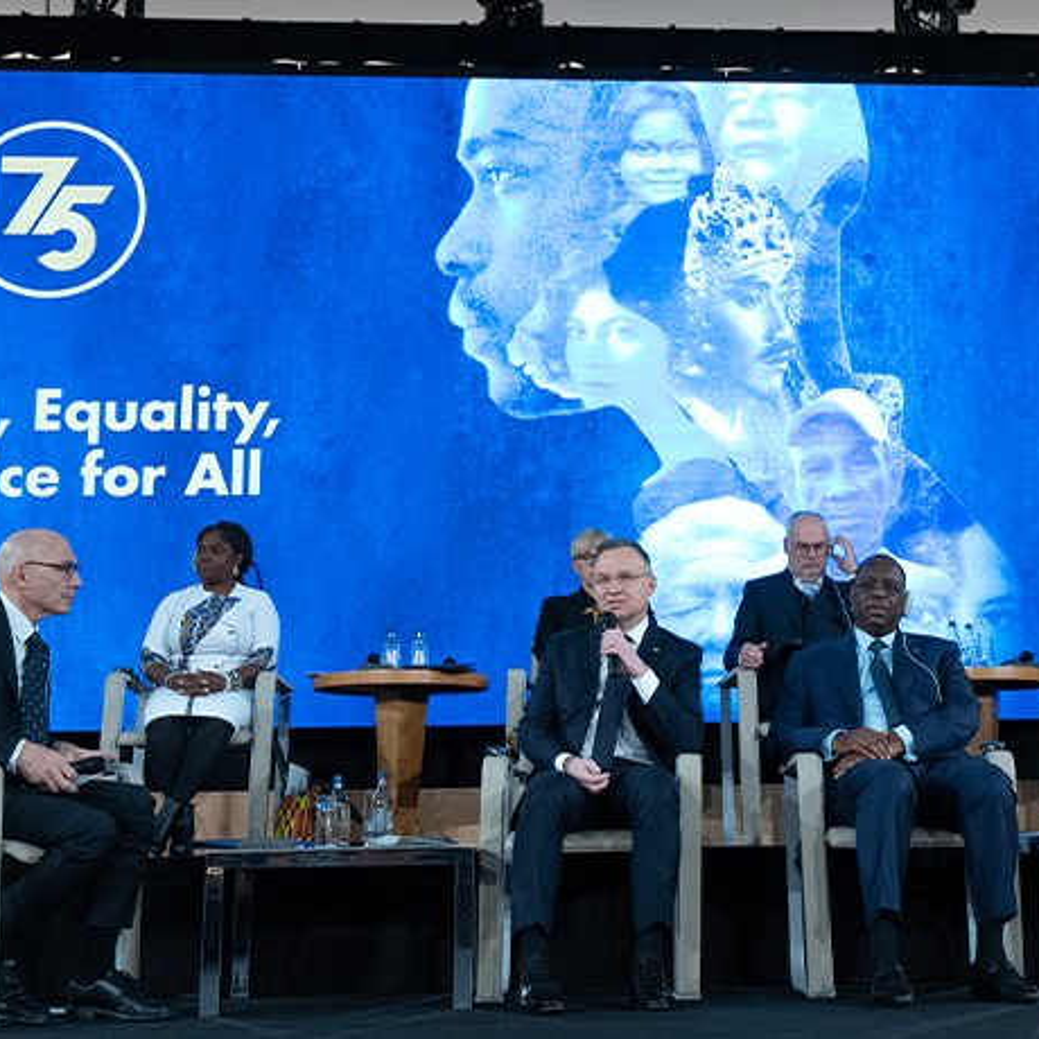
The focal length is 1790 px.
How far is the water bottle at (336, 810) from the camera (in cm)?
430.1
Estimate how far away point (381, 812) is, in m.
4.254
